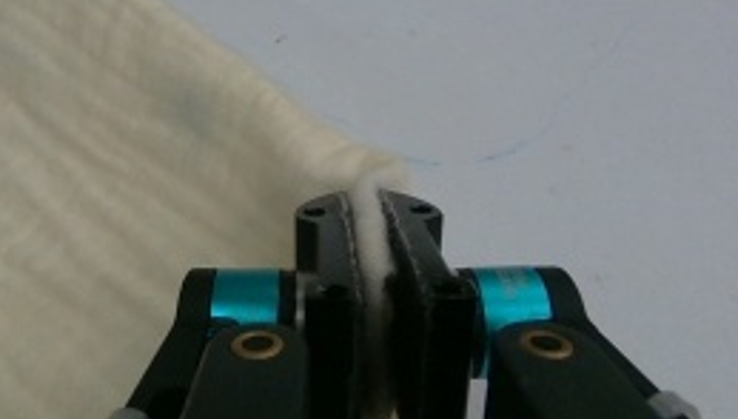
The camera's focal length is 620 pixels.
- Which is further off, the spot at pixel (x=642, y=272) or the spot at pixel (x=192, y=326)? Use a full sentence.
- Between the spot at pixel (x=642, y=272) and the spot at pixel (x=192, y=326), the more distant from the lens is the spot at pixel (x=642, y=272).
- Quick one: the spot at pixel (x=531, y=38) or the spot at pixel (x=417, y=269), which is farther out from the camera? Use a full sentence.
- Between the spot at pixel (x=417, y=269) and the spot at pixel (x=531, y=38), the object deeper in the scene is the spot at pixel (x=531, y=38).
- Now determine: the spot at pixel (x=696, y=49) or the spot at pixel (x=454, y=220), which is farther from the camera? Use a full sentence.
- Depth comparison of the spot at pixel (x=696, y=49) and the spot at pixel (x=454, y=220): the farther is the spot at pixel (x=696, y=49).
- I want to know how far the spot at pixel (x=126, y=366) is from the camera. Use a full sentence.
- The spot at pixel (x=126, y=366) sits 11.7 centimeters from the camera.
